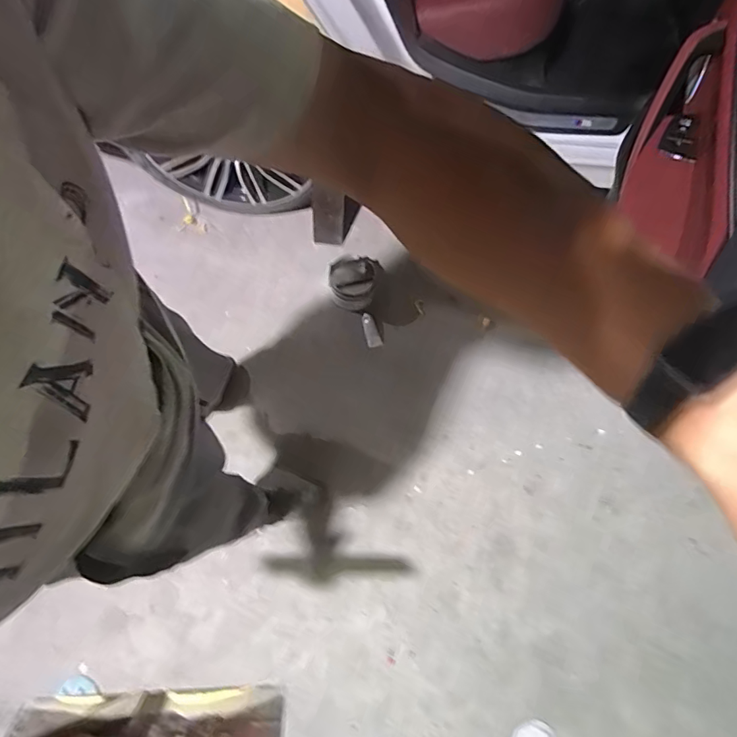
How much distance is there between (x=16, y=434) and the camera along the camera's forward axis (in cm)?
23.6

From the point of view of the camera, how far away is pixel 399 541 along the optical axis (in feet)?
4.309

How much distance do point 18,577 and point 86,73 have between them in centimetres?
26.6

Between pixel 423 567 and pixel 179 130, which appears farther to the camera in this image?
pixel 423 567

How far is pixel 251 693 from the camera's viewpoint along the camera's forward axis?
2.124 ft

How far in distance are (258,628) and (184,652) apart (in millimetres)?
201

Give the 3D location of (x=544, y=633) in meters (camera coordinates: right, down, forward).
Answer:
(0.462, 0.695, 1.239)

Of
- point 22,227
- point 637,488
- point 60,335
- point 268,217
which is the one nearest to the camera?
point 22,227

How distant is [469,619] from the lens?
1.262 m

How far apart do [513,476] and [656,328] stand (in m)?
1.292

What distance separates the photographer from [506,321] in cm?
144.8

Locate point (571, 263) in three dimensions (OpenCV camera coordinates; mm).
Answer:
(85, -44, 198)

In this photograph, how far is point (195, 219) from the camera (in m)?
1.531

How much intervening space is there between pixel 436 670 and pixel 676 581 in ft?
2.274

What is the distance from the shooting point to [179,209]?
58.85 inches

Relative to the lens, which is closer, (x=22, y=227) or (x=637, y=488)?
(x=22, y=227)

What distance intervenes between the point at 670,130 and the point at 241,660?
4.975ft

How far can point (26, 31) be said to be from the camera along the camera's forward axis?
7.29 inches

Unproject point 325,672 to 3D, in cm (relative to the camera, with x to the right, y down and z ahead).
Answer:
(-10.9, 78.0, 121.6)

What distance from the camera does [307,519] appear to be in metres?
1.322

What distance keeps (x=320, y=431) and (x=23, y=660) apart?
102.8 cm

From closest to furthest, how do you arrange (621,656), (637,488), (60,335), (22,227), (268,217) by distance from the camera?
(22,227)
(60,335)
(621,656)
(637,488)
(268,217)

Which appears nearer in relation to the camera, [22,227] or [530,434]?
[22,227]
